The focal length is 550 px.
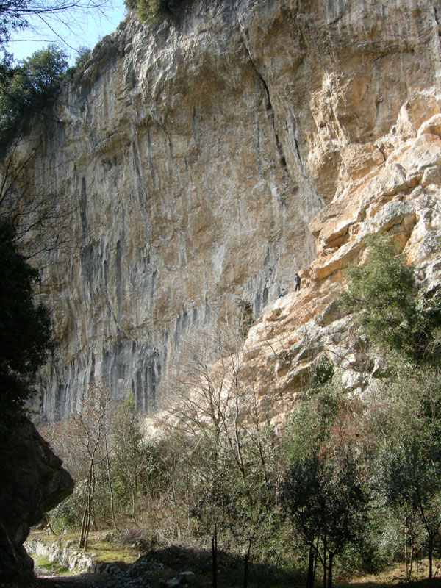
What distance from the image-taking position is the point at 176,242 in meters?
31.2

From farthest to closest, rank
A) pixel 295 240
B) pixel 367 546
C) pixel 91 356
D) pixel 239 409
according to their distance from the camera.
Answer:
pixel 91 356 → pixel 295 240 → pixel 239 409 → pixel 367 546

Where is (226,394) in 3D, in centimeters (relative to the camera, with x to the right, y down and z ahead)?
(23, 367, 2025)

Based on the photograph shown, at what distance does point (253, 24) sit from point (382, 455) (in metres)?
21.7

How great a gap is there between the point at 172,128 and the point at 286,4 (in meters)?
9.08

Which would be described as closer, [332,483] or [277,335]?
[332,483]

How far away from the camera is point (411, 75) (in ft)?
73.7

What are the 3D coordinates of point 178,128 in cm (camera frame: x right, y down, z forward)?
(-230, -915, 3070)

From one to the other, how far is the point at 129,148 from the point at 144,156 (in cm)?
155

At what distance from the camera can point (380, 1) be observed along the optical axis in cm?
2294

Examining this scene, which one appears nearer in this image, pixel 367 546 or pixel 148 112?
pixel 367 546

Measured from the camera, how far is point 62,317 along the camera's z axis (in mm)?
36219

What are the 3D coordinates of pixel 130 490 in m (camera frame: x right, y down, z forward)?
(-3.34, 7.29, 20.53)

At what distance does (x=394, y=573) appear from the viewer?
37.5ft

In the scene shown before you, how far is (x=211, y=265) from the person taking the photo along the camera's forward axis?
2945 centimetres

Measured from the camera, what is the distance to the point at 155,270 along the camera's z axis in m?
31.9

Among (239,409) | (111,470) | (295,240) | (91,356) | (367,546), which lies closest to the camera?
(367,546)

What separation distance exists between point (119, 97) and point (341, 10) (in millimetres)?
14088

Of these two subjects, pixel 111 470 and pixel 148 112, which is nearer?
pixel 111 470

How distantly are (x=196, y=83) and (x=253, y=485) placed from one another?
74.8 ft

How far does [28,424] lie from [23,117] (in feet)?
87.9

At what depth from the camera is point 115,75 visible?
32.8m

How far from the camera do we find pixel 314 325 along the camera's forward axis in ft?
65.5
